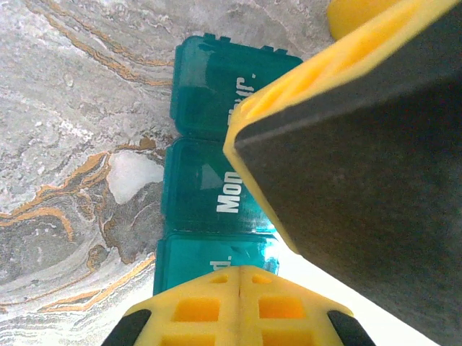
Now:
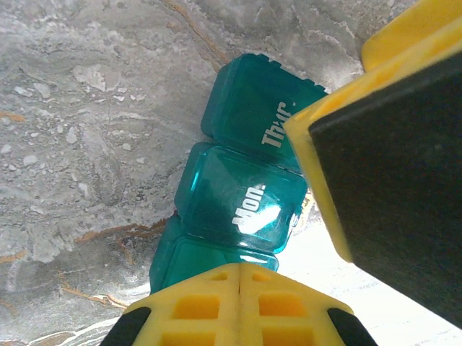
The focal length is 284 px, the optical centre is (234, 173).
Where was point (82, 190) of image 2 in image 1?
out of view
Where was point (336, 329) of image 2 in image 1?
on the gripper
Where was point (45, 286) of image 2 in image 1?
out of view
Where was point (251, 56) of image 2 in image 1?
moved
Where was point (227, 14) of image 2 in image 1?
out of view
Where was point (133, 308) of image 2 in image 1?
on the gripper
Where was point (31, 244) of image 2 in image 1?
out of view
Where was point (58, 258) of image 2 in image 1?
out of view
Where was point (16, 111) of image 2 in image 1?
out of view
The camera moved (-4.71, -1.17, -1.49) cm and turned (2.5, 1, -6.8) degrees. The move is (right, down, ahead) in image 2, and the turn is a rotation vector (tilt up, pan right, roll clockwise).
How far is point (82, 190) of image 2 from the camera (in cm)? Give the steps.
In image 1: out of view, so can't triangulate
Depth by eye ≈ 10.1 cm
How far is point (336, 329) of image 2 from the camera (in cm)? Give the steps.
In image 1: it moves with the camera, so can't triangulate
Depth by eye ≈ 5.6 cm
